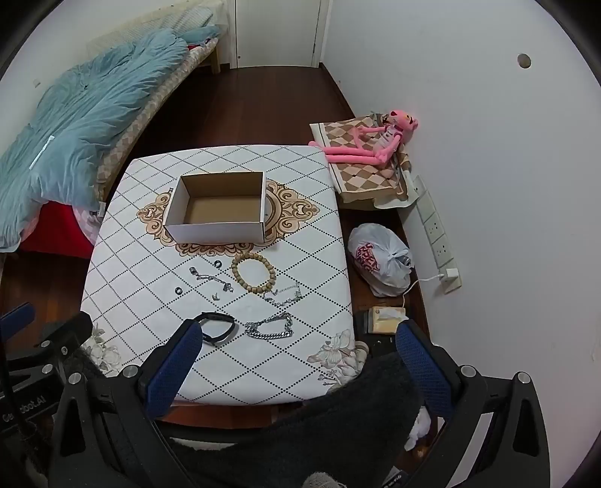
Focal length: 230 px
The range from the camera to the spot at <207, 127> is 1.258m.
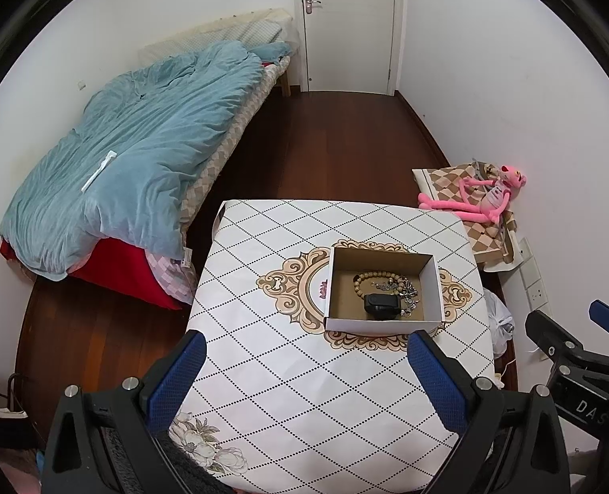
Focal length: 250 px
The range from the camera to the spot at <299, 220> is 0.522m.
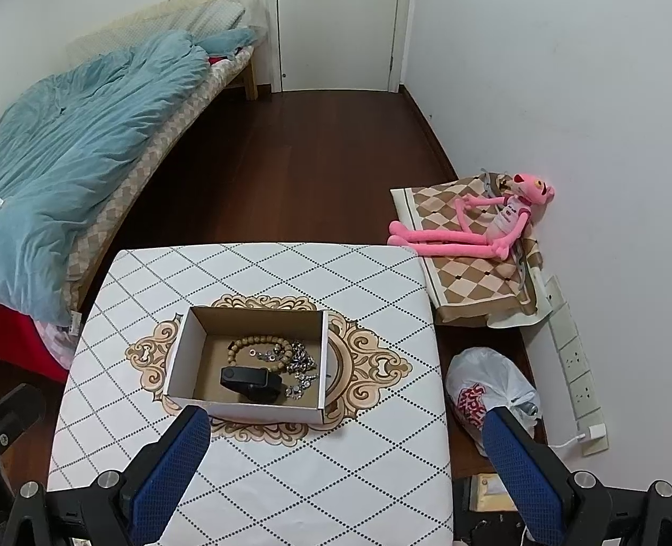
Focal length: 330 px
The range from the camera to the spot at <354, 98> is 2.125m.
